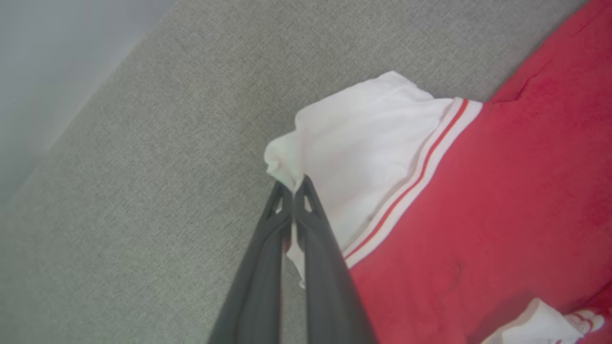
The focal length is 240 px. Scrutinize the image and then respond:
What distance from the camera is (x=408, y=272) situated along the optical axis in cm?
15.9

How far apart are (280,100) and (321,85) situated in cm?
3.0

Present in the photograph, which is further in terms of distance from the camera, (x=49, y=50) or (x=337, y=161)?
(x=49, y=50)

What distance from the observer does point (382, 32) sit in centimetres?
16.0

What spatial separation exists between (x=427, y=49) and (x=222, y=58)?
144mm

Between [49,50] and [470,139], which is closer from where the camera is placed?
[470,139]

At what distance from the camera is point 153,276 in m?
0.17

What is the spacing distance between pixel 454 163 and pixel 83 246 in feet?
0.92

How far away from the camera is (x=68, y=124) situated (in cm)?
17.5

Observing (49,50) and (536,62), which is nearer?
(536,62)

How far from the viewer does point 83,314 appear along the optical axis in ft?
0.56

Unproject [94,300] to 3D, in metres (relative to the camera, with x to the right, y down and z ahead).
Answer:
(-0.163, 0.105, 0.170)

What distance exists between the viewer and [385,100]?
0.519 ft

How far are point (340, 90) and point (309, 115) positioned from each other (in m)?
0.03

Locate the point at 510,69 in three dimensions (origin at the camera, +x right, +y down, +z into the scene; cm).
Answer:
(14.5, -6.7, 15.9)

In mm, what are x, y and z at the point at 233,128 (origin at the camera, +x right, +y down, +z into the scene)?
(-51, -26, 164)

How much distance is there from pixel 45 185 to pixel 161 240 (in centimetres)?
10.9

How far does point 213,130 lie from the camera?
6.49 inches

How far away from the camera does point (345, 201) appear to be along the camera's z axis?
0.525 ft

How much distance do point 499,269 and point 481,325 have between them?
4.5 centimetres

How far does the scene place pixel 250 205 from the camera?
0.16 metres
